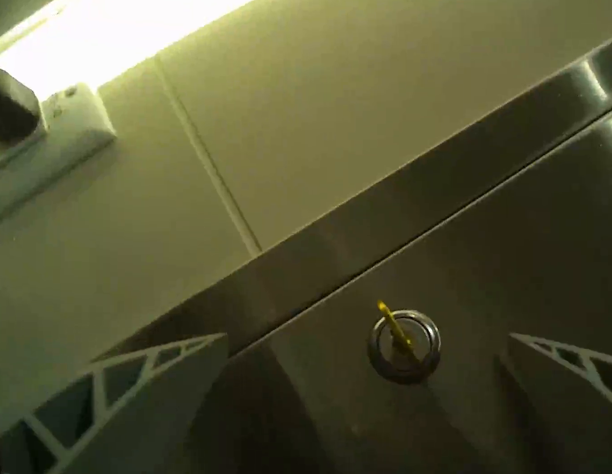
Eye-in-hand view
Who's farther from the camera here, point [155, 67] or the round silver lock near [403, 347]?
point [155, 67]

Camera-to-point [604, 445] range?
7.1 centimetres

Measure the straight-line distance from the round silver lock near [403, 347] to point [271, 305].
4.6 centimetres

